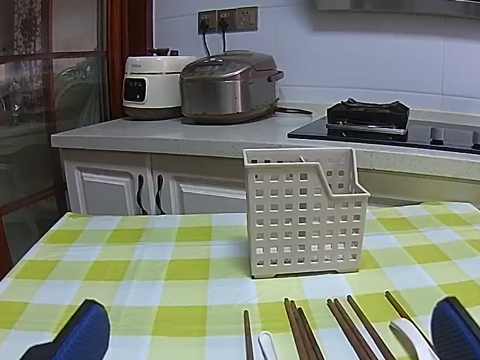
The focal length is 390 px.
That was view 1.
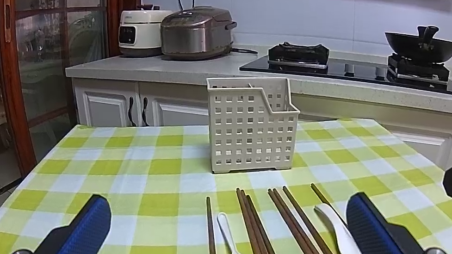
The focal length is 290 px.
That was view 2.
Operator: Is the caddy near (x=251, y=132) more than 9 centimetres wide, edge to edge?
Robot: Yes.
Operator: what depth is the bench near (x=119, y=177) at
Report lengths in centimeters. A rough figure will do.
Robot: 46
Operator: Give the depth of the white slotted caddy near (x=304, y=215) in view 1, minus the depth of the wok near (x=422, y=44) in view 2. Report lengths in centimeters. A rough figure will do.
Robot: -30
